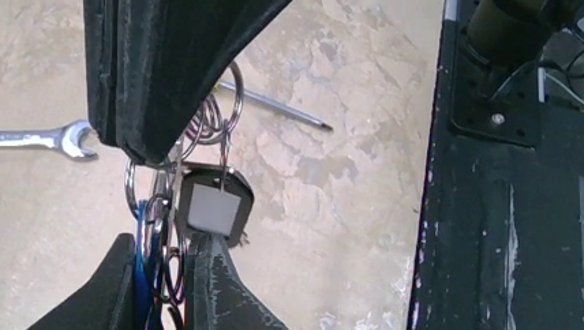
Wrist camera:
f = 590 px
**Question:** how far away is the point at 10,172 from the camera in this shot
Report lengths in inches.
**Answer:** 16.5 in or so.

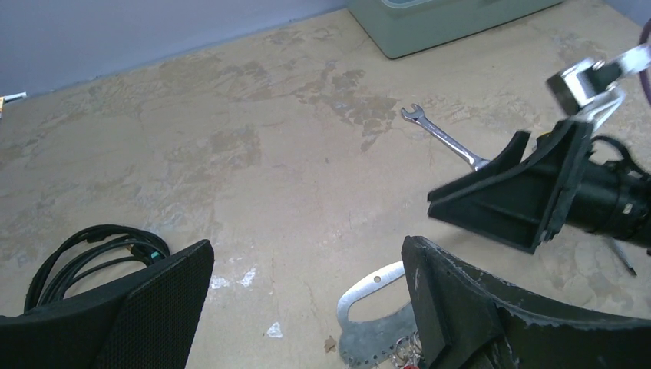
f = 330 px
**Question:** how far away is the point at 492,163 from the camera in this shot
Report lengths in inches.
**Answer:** 13.5 in or so.

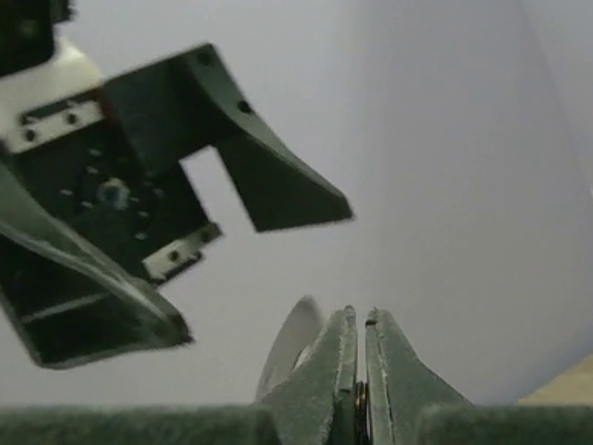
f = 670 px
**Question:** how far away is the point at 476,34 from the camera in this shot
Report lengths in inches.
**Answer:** 35.5 in or so.

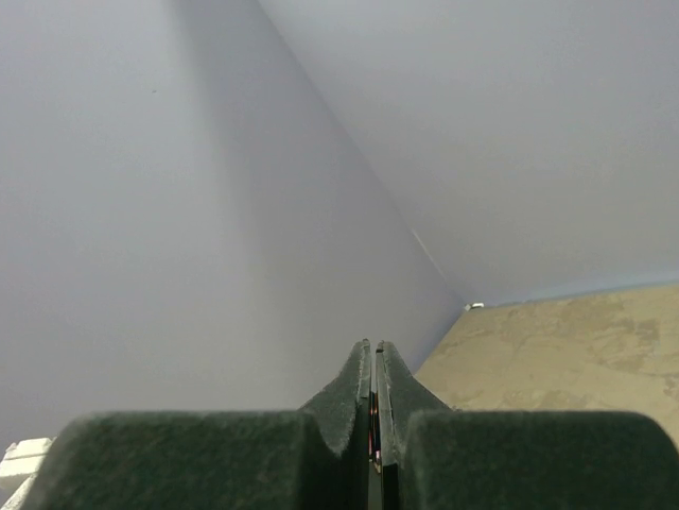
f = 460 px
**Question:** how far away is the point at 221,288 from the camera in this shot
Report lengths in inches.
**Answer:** 30.8 in or so.

